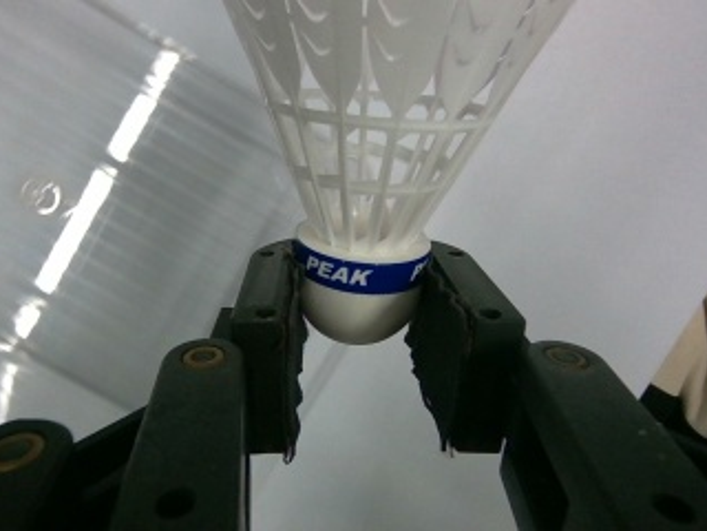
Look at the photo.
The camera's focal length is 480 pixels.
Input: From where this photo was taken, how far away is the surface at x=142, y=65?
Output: approx. 8.5 inches
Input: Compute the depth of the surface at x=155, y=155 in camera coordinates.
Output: approx. 8.7 inches
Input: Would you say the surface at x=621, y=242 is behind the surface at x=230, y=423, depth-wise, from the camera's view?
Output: yes
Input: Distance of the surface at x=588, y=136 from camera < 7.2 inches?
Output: no
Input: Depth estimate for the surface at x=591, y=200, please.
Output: approx. 9.9 inches
